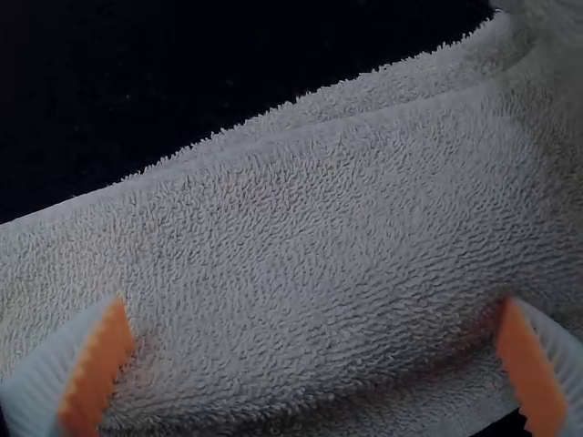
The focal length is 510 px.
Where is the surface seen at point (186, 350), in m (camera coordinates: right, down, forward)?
(-0.035, 0.032, 0.125)

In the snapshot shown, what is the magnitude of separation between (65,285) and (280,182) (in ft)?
0.23

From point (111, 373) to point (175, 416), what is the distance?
0.02m

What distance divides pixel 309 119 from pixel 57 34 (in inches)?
5.58

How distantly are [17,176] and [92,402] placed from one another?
0.11 metres

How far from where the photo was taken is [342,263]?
13.2cm

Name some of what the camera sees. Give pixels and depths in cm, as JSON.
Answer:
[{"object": "terry cloth", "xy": [291, 247], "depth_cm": 13.5}]

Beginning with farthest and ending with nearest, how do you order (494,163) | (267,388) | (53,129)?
(53,129), (494,163), (267,388)

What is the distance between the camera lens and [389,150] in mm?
145

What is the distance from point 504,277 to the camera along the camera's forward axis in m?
0.13

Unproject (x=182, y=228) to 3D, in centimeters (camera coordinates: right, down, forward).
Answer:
(-3.8, 0.0, 13.7)

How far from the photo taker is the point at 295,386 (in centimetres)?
12.2

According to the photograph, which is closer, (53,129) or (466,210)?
(466,210)

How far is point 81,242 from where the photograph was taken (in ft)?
0.44

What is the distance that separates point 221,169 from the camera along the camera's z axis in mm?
144

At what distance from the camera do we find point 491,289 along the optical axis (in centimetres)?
12.8

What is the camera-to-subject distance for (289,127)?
15.1 centimetres

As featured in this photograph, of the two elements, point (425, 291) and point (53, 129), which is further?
point (53, 129)
